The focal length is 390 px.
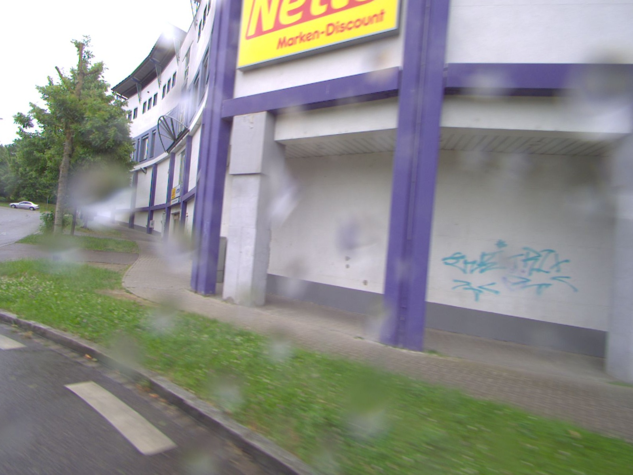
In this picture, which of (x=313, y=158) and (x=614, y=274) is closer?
(x=614, y=274)

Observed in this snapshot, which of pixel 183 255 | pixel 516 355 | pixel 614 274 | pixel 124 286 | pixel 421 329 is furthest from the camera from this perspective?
pixel 183 255

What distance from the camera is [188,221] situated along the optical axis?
2784 centimetres

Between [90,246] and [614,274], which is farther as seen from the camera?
[90,246]

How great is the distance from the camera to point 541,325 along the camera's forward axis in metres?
8.21

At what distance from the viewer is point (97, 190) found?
24994 mm

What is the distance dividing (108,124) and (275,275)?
7022 millimetres

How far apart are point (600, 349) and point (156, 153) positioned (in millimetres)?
41128

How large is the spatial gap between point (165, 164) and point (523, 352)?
3734 cm

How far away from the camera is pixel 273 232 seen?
10769 millimetres

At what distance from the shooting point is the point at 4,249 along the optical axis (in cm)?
1574

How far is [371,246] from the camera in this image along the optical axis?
921cm

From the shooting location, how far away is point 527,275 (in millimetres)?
8339

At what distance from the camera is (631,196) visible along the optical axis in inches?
256

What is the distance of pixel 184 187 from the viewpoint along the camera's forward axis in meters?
28.9

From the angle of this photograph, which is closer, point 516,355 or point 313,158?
point 516,355

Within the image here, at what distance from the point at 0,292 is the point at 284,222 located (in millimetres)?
6295

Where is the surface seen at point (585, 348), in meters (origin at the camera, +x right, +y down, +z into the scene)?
(5.44, 2.18, 8.08)

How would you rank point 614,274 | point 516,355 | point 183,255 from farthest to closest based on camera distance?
point 183,255 > point 614,274 > point 516,355

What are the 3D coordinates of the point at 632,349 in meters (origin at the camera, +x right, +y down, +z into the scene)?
(4.82, 1.65, 6.12)

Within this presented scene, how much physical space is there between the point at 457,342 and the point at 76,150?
11190mm

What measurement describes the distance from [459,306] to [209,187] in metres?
6.20

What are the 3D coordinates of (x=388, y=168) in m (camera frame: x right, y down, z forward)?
(1.66, -1.53, 9.13)
